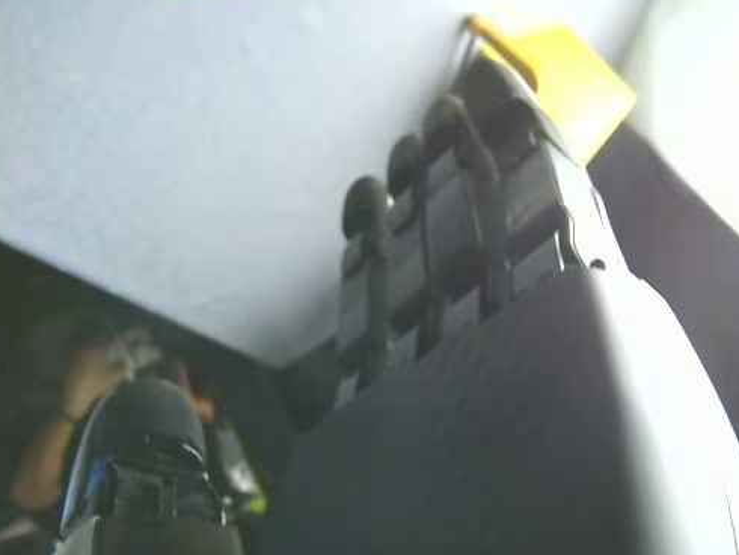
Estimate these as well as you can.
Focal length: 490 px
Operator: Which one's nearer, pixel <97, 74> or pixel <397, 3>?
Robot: pixel <97, 74>
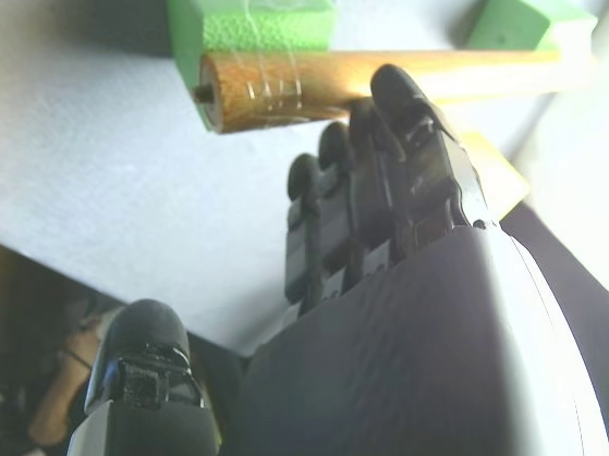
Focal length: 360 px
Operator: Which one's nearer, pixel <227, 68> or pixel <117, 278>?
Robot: pixel <227, 68>
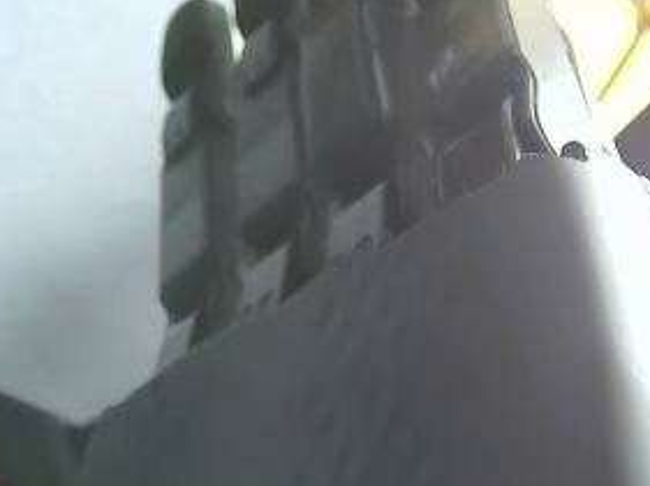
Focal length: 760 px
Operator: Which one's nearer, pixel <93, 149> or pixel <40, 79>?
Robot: pixel <40, 79>
